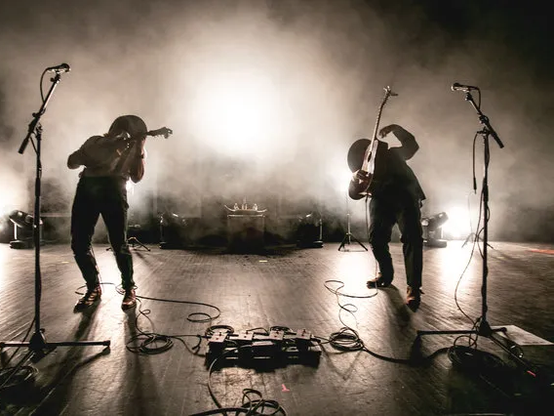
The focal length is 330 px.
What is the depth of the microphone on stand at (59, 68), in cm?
218.2
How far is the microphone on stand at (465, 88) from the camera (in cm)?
241.1
